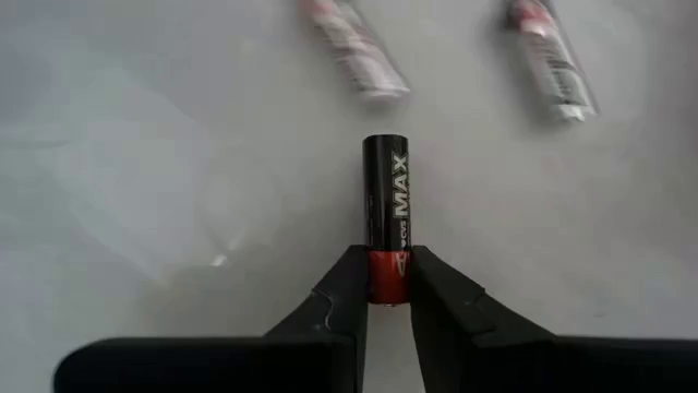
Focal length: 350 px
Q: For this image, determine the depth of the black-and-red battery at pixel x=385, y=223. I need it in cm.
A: 9.8 cm
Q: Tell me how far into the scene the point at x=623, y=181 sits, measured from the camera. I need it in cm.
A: 12.6 cm
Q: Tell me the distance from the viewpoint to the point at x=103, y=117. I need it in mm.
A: 119 mm
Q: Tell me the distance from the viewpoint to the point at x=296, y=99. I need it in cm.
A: 12.4 cm
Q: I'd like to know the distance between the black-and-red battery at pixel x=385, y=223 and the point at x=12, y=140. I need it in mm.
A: 126 mm
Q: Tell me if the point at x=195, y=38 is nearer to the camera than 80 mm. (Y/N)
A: N
